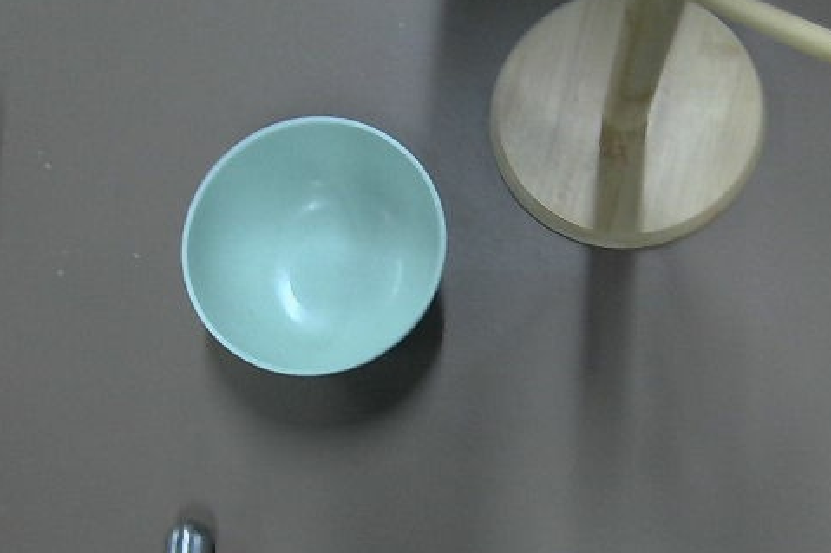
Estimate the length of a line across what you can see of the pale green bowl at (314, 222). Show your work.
Real span ~ 13.4 cm
Edge pixels: (183, 246), (444, 246)
Span in the image = 444 - 183 = 261 px
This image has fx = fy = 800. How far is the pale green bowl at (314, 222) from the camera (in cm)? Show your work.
Depth = focal length * real span / span in the image = 800 * 13.4 / 261 = 41.1 cm
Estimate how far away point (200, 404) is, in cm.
45.2
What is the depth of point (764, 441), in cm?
42.1
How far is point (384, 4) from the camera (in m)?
0.48
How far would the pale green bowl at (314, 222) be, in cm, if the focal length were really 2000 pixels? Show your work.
Depth = focal length * real span / span in the image = 2000 * 13.4 / 261 = 102.7 cm
